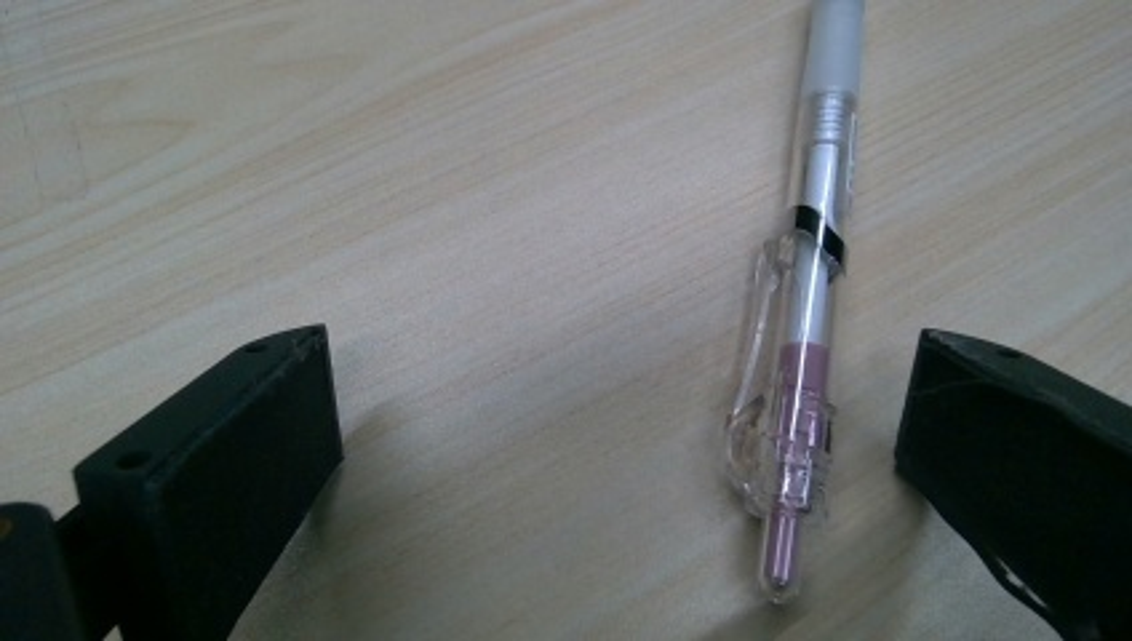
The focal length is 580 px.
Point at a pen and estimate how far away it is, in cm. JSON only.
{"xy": [802, 321], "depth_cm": 10.5}
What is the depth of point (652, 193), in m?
0.12
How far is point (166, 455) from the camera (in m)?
0.06
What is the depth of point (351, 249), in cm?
11.7
